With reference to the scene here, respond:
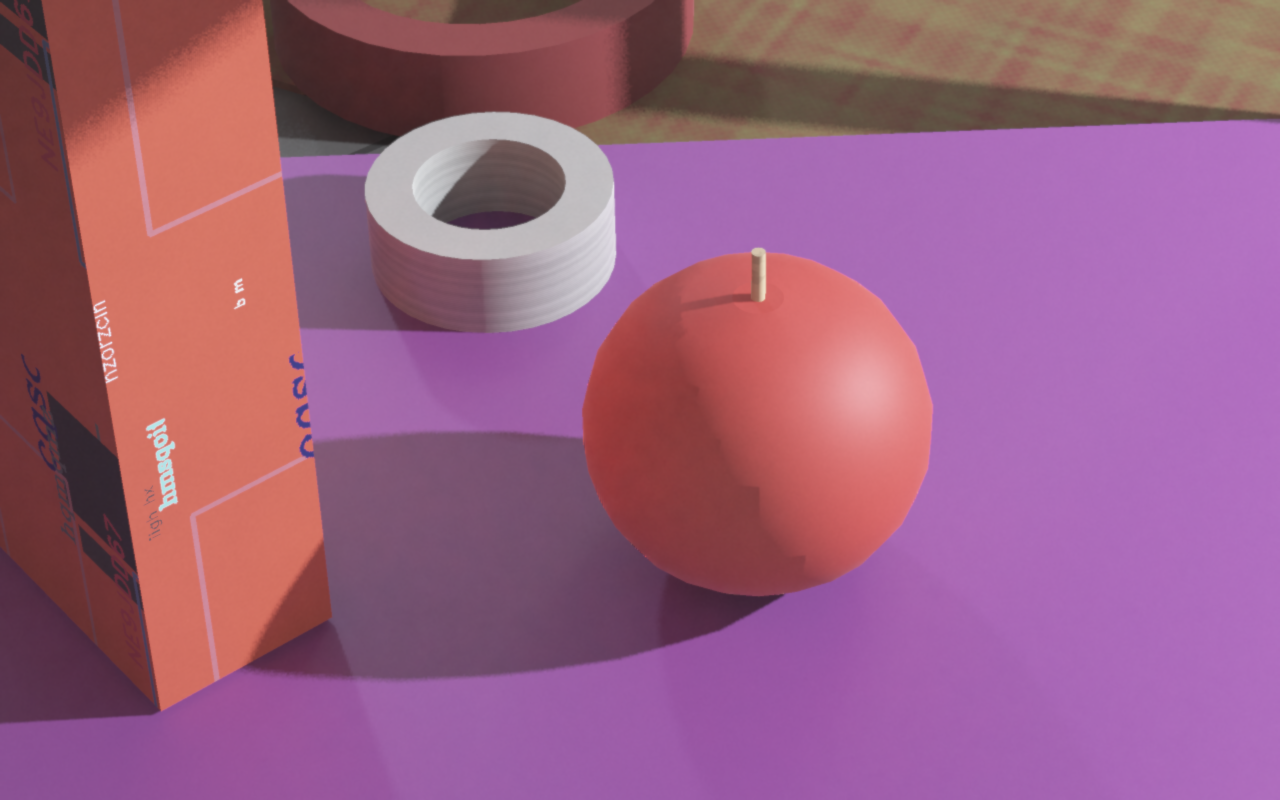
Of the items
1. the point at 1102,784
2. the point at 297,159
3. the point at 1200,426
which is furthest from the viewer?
the point at 297,159

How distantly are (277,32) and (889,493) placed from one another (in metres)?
0.245

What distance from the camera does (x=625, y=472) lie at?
1.801ft

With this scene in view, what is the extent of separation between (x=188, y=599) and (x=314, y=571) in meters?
0.027

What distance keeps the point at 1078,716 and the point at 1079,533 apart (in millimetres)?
48

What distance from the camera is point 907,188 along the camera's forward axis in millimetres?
672

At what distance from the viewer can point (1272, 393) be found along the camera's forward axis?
24.32 inches

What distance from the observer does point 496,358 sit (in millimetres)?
630

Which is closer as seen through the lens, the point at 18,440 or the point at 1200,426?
the point at 18,440

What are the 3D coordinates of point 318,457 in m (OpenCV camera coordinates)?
(-0.063, 0.011, 0.608)

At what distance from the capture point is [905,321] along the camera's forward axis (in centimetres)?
63.7

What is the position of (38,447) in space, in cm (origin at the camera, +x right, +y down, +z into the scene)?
(-10.6, 0.8, 54.6)

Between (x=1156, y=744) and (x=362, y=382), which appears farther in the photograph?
(x=362, y=382)

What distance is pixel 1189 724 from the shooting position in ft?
1.801

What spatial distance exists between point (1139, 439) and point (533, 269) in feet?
0.414

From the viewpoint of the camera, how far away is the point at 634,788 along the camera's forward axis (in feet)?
1.770

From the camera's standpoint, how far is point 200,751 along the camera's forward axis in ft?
1.798

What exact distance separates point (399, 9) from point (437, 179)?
0.354ft

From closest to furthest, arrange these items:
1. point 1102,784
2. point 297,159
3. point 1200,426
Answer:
point 1102,784
point 1200,426
point 297,159

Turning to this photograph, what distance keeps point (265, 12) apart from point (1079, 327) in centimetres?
23.0

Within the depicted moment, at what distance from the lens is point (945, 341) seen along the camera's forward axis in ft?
2.074

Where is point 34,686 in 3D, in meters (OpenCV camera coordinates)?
(-0.110, 0.052, 0.561)
